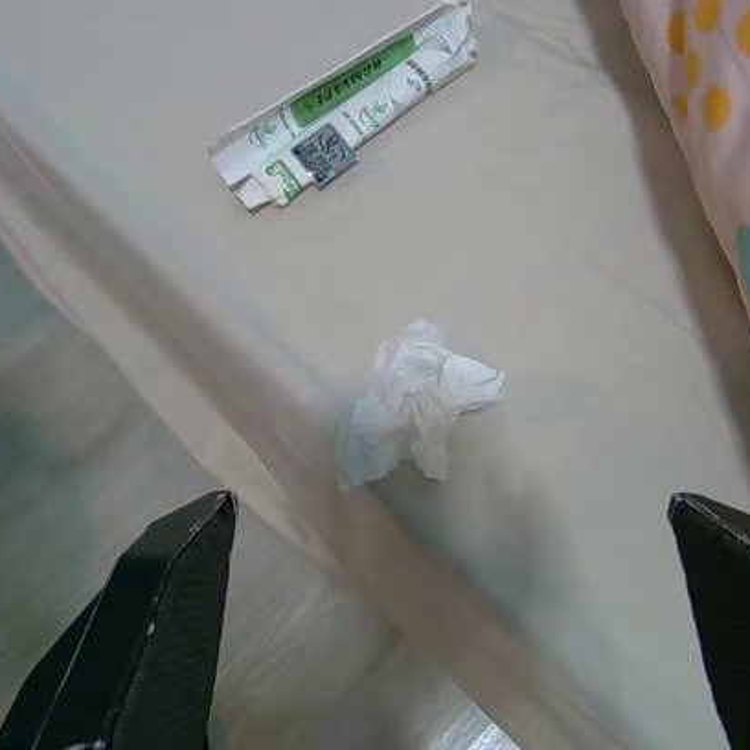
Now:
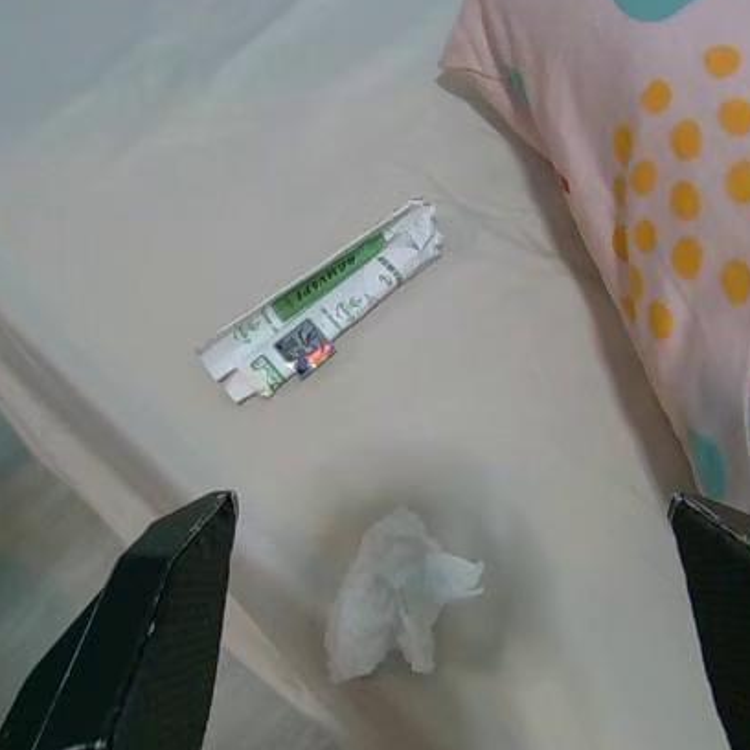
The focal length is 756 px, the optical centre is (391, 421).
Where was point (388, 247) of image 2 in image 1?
[418, 50]
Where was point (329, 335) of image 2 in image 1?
[351, 142]
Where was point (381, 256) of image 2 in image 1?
[410, 59]
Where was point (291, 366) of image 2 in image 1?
[309, 174]
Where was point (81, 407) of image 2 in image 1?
[87, 218]
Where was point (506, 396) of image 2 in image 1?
[537, 213]
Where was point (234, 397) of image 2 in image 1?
[247, 205]
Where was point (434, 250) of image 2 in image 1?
[468, 57]
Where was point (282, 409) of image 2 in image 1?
[298, 221]
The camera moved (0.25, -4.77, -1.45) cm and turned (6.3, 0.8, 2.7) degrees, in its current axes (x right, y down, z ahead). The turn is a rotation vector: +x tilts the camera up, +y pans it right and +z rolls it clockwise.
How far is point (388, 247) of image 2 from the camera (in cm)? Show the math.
In image 1: (418, 50)
Lens distortion: small
With the camera's turn undone = (418, 50) rotated by (-6.3, -0.8, -2.7) degrees = (392, 148)
Parallax in y = 148 - 247 = -99 px
Pixels from centre = 148 - 421 = -273 px
Depth = (focal length × move down - pixels from centre × move ahead) / parallax = (756 × (-4.77) - (-273) × (-1.45)) / (-99) = (-3606.12 - 395.85) / (-99) = -4001.97 / (-99) = 40.4 cm
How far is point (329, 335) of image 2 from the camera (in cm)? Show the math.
In image 1: (351, 142)
Lens distortion: small
With the camera's turn undone = (351, 142) rotated by (-6.3, -0.8, -2.7) degrees = (331, 235)
Parallax in y = 235 - 335 = -100 px
Pixels from centre = 235 - 421 = -186 px
Depth = (focal length × move down - pixels from centre × move ahead) / parallax = (756 × (-4.77) - (-186) × (-1.45)) / (-100) = (-3606.12 - 269.7) / (-100) = -3875.82 / (-100) = 38.8 cm
